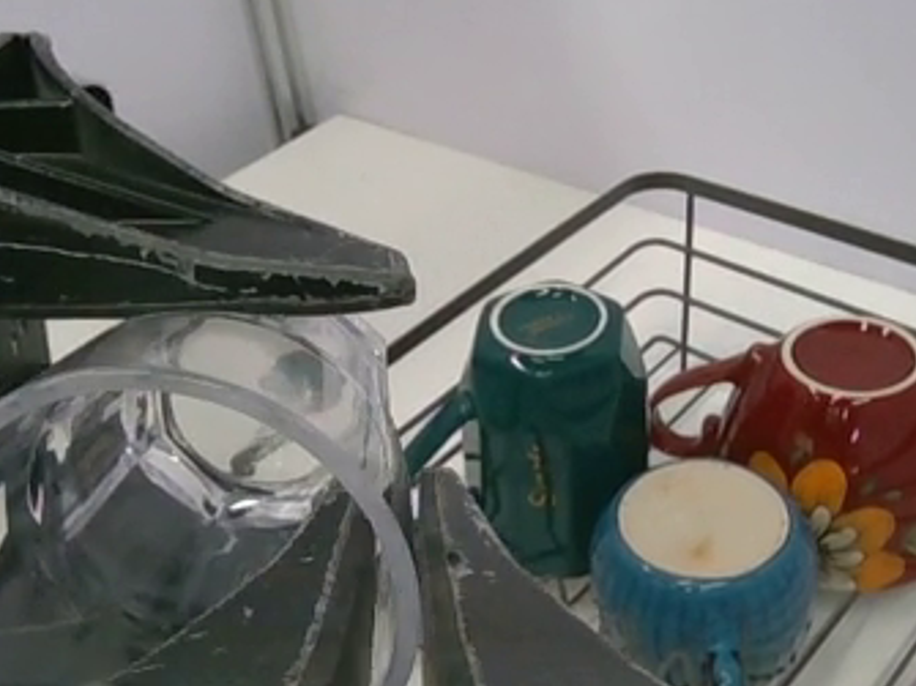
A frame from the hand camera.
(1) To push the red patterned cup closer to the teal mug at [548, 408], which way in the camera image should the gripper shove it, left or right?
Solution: left
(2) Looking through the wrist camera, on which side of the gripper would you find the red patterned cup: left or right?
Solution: right
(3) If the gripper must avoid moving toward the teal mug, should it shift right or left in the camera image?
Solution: left
